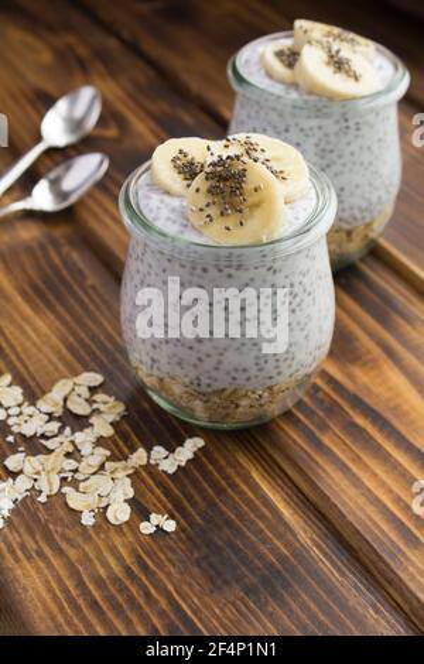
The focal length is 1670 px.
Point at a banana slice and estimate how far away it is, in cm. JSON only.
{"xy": [236, 202], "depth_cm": 59.3}
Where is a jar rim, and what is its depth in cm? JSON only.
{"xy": [283, 243], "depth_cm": 59.1}
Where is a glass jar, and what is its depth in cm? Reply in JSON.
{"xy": [228, 356], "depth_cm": 61.0}
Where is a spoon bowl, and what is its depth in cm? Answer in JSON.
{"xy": [68, 182], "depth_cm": 77.0}
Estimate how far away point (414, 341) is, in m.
0.69
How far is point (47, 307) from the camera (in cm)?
70.4
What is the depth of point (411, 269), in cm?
72.4
